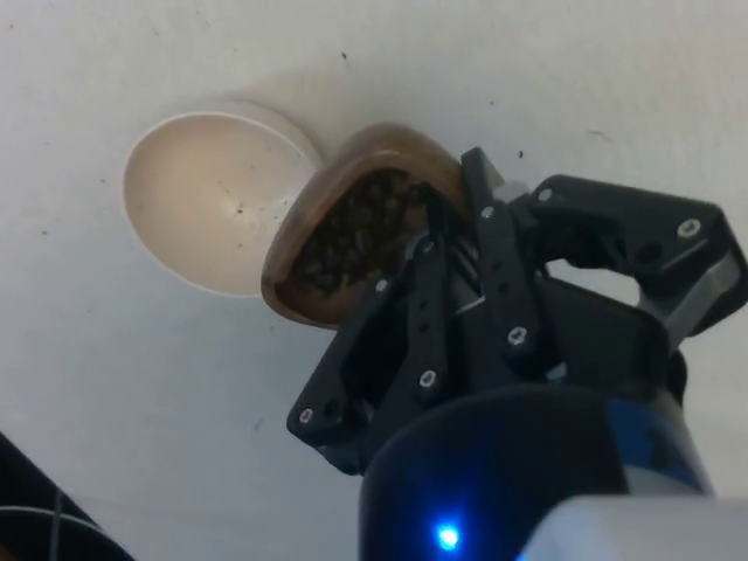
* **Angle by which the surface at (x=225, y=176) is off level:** 9 deg
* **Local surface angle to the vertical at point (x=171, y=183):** 27 deg
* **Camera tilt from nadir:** 38 deg
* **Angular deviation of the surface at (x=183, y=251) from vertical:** 15 deg
